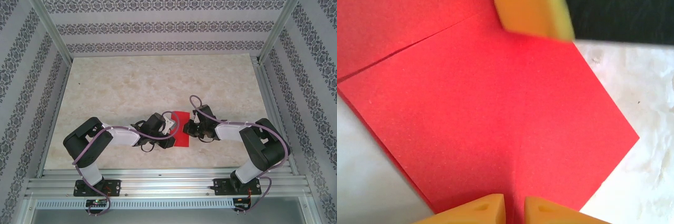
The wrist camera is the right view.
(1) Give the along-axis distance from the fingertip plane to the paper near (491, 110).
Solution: 1.9cm
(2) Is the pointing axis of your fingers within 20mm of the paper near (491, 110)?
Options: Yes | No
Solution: No
